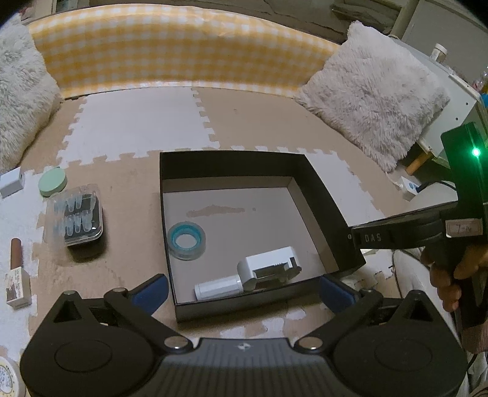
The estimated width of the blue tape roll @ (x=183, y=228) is 4.4 centimetres.
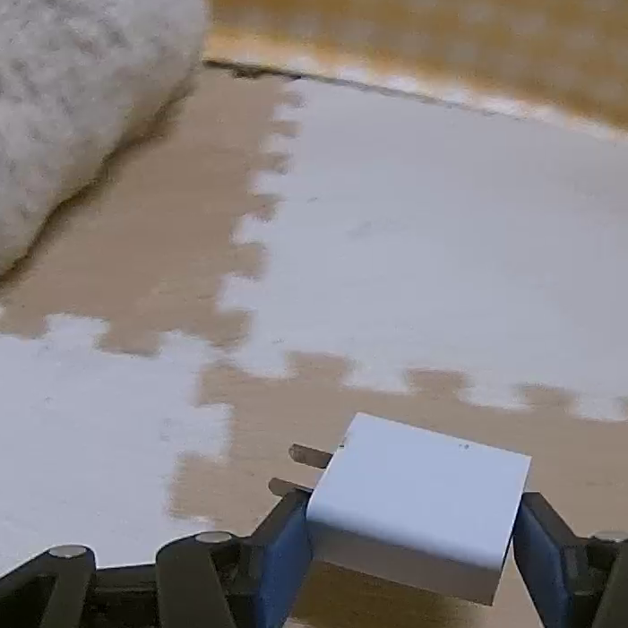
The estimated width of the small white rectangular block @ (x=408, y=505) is 4.1 centimetres.
